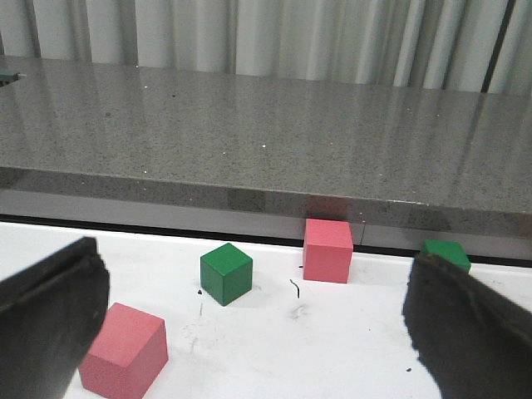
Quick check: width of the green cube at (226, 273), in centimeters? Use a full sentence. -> Side to side, the width of the green cube at (226, 273) is about 7.6 cm.
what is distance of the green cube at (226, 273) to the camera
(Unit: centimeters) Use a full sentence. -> The camera is separated from the green cube at (226, 273) by 48.2 cm.
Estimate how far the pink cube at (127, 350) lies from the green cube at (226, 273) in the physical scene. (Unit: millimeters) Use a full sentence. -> The distance separating the green cube at (226, 273) and the pink cube at (127, 350) is roughly 144 mm.
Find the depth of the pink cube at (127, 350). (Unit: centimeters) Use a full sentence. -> The pink cube at (127, 350) lies at roughly 36.8 cm from the camera.
